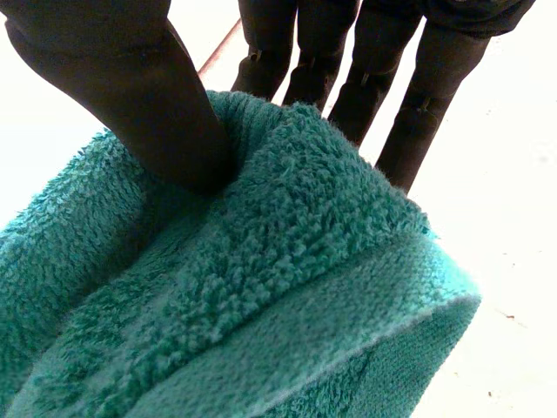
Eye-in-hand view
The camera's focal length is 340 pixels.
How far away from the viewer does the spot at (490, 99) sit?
0.643 meters or so.

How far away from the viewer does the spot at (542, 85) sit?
0.624 meters or so.

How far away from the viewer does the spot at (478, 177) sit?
0.609 meters or so.

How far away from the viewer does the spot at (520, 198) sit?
0.578 meters or so.

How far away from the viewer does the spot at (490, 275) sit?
0.558 meters or so.

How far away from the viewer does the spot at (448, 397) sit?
0.526 meters or so.

